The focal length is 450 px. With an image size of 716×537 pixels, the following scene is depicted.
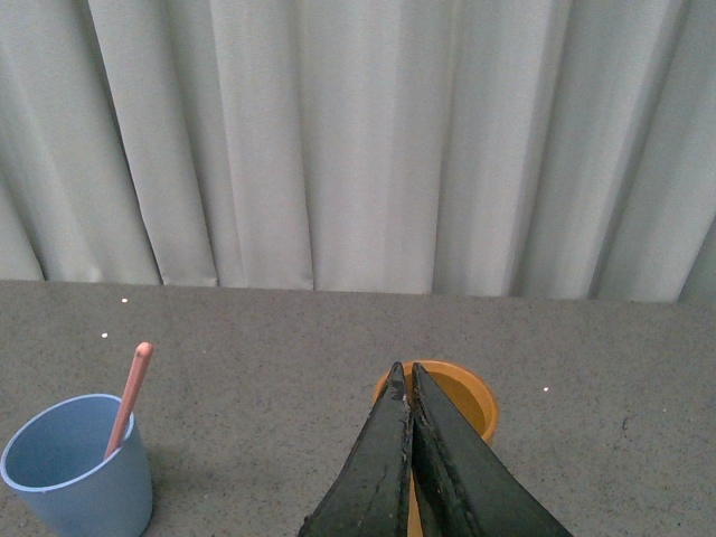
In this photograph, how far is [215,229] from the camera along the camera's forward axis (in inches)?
24.40

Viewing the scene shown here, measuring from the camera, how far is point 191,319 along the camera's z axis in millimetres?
580

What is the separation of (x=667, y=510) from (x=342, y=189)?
463mm

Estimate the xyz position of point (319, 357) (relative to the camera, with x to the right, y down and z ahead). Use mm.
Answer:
(-46, 98, 521)

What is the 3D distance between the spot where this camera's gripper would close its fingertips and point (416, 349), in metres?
0.44

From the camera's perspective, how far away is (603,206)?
571 mm

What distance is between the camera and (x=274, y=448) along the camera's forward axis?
413mm

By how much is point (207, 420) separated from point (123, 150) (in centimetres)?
35.9

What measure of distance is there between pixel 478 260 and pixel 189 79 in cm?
44.0

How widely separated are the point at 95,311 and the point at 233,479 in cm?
34.6

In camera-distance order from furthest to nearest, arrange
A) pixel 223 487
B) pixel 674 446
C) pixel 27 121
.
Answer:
pixel 27 121
pixel 674 446
pixel 223 487

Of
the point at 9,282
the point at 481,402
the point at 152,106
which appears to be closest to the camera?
the point at 481,402

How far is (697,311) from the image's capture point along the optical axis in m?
0.60

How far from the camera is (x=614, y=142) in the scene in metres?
0.53

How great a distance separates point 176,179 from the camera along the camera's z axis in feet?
1.83

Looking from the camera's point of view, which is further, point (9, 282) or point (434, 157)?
point (9, 282)

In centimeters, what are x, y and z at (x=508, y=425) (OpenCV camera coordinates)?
(14.7, 14.9, 43.5)

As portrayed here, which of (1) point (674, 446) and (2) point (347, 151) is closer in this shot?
(1) point (674, 446)

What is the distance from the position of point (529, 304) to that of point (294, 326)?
322 millimetres

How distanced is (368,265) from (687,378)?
0.40 m

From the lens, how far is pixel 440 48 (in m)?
0.48

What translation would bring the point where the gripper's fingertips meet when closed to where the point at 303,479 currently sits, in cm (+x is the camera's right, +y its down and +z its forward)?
(-5.6, 15.7, 28.6)

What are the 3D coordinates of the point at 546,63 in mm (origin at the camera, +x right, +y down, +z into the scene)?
(210, -235, 493)

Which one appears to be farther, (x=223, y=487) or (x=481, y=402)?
(x=223, y=487)

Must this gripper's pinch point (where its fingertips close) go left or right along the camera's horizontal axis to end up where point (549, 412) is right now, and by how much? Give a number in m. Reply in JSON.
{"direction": "right", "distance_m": 0.186}

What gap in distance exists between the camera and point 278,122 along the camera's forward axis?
51.6cm

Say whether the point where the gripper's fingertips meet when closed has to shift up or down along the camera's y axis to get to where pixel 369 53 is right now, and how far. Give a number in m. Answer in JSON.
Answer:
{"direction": "up", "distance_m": 0.267}
